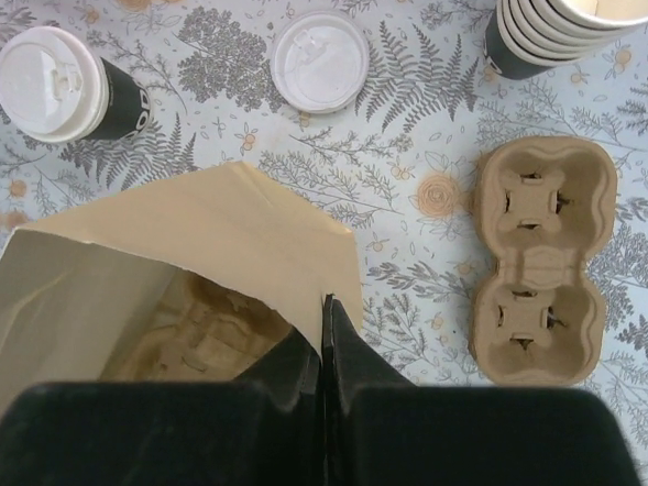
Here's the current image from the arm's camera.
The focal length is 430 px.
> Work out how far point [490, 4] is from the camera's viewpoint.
~396 millimetres.
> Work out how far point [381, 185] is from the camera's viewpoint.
~431 millimetres.
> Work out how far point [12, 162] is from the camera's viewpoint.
~480 millimetres.
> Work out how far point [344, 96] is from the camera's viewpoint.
~407 millimetres.
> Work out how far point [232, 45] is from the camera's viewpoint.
~431 millimetres.
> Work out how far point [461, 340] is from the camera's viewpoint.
~442 millimetres.
